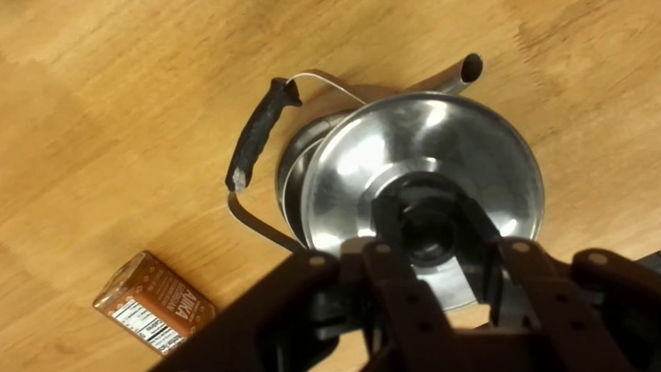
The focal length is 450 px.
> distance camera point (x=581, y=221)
34.9cm
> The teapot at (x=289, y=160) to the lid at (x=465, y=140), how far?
15.8cm
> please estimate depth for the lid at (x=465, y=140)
16.7cm
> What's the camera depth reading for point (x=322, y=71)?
30.4cm
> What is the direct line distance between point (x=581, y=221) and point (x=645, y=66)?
12.2cm
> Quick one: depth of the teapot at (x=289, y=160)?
30.5cm
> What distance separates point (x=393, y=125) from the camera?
16.7cm
